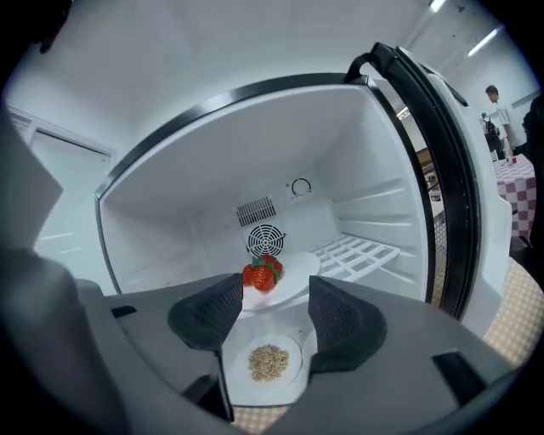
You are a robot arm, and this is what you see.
Operator: Report the depth value at the strawberries. Use millimetres. Roughly is fine. If something is missing from the image, reply n/a.
Robot: 157 mm
Operator: Distance between the surface at x=164, y=160 and the surface at x=371, y=133 please
Use millimetres. Roughly is fine.
Robot: 235 mm
Operator: distance from camera to the surface at x=384, y=148? Use millimetres. Roughly is fine.
Robot: 108 mm
